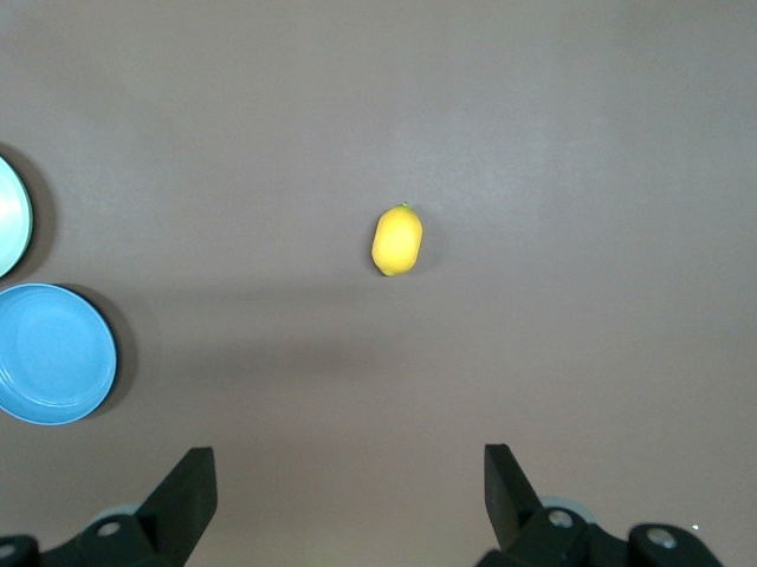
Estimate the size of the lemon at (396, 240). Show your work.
Actual span ~ 9.3 cm
Opposite edges: (390, 276), (404, 203)
Apparent span = sqrt((404 - 390)**2 + (276 - 203)**2) = 74 px
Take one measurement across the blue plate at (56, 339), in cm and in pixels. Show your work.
Actual span ~ 19.7 cm
Opposite edges: (58, 286), (58, 424)
Apparent span = 424 - 286 = 138 px
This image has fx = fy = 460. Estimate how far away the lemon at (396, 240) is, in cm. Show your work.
Depth = focal length * actual span / apparent span = 460 * 9.3 / 74 = 57.8 cm
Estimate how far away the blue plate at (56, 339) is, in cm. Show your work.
Depth = focal length * actual span / apparent span = 460 * 19.7 / 138 = 65.7 cm
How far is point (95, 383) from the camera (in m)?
0.637
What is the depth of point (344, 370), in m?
0.636
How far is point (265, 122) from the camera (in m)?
0.593
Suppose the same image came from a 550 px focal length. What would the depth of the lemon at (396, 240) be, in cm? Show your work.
Depth = focal length * actual span / apparent span = 550 * 9.3 / 74 = 69.1 cm
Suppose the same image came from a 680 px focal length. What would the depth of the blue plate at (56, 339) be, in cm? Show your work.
Depth = focal length * actual span / apparent span = 680 * 19.7 / 138 = 97.1 cm
